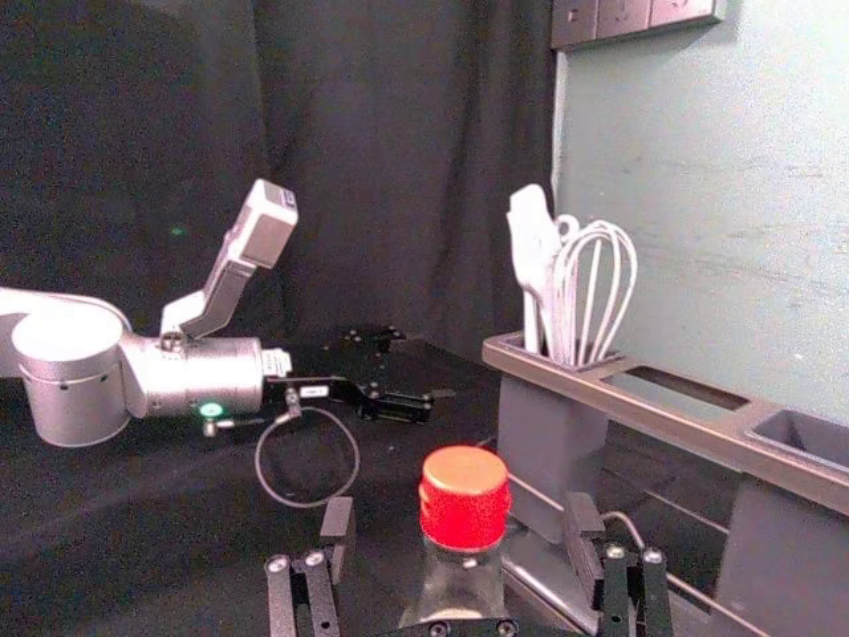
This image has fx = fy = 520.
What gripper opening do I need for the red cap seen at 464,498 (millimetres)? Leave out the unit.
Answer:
31
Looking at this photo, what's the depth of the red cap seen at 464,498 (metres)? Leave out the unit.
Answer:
0.165
